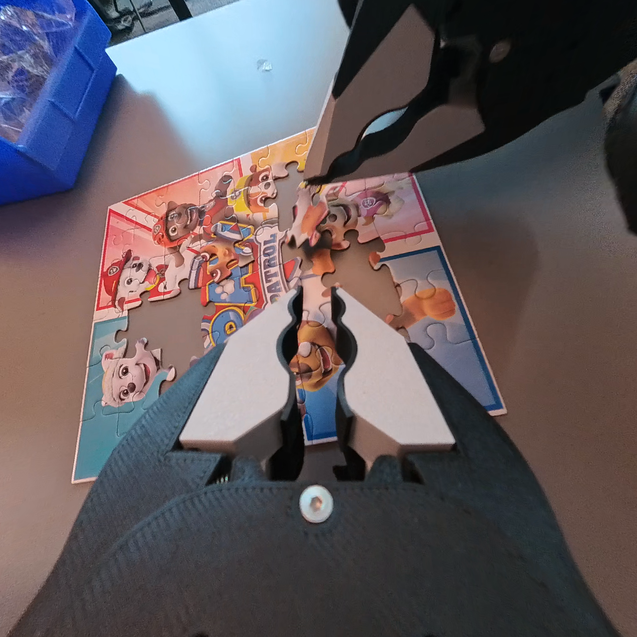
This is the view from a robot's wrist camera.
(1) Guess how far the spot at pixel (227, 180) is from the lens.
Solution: It's about 225 mm away.
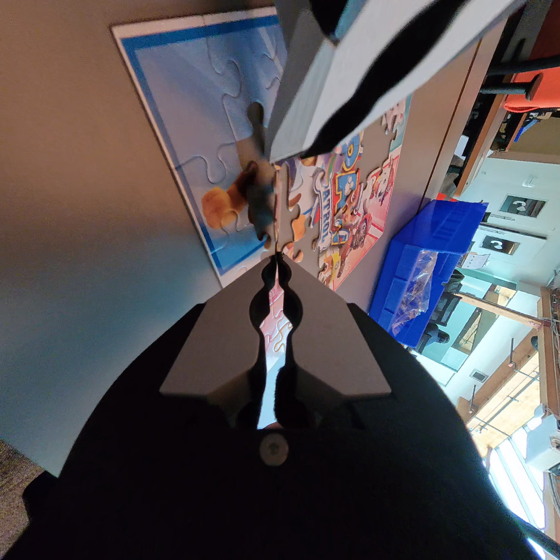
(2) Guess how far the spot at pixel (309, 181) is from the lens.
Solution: It's about 166 mm away.
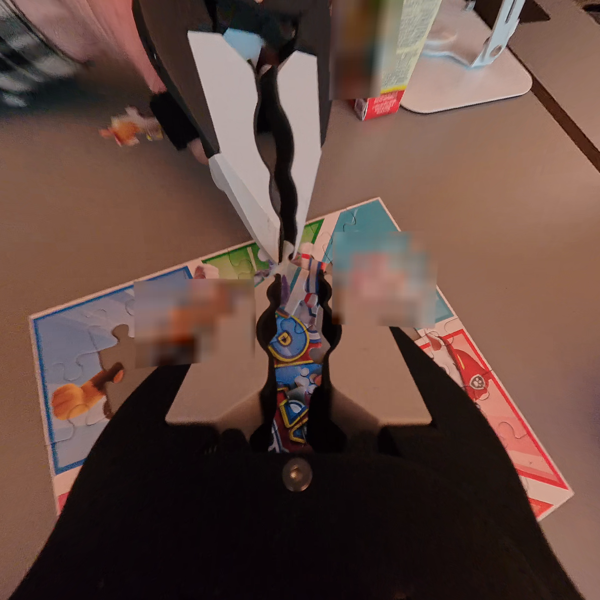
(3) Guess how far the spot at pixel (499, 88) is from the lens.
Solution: It's about 266 mm away.
